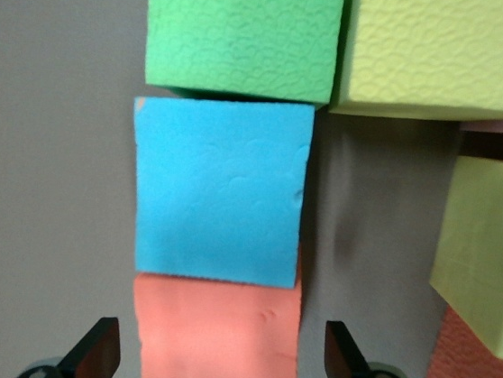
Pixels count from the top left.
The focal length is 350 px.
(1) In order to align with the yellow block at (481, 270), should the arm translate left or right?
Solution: right
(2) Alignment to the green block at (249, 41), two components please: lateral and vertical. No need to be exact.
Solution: 1 centimeter right / 12 centimeters up
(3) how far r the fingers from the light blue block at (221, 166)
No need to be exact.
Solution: about 9 centimeters
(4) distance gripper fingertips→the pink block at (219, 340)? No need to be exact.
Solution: about 4 centimeters
